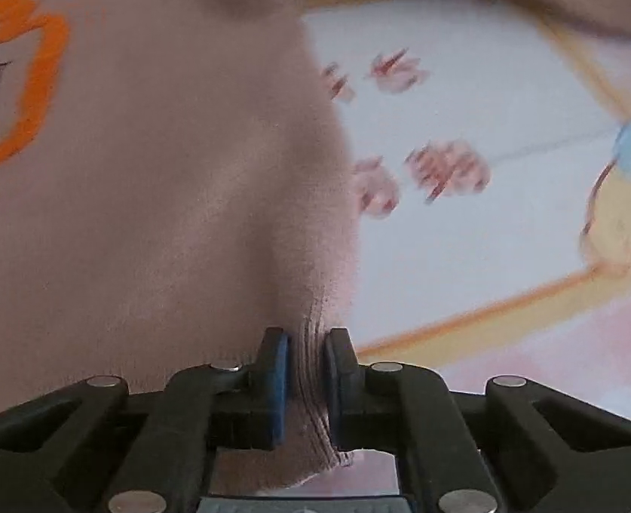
Is it point (604, 233) or point (620, 87) that's closer to the camera?
=> point (604, 233)
Estimate the distance between the camera and point (112, 351). In inches, please.
=> 5.8
Has point (576, 345) got more than 3.1 inches of space between it and the camera?
=> Yes.
At what distance from the camera does point (521, 430) appear, in inches?
=> 2.9
Guess how far point (65, 412) is from the lens. In inches, please.
=> 3.1
Give me the range from the camera to point (539, 335). In inches, please.
=> 6.9
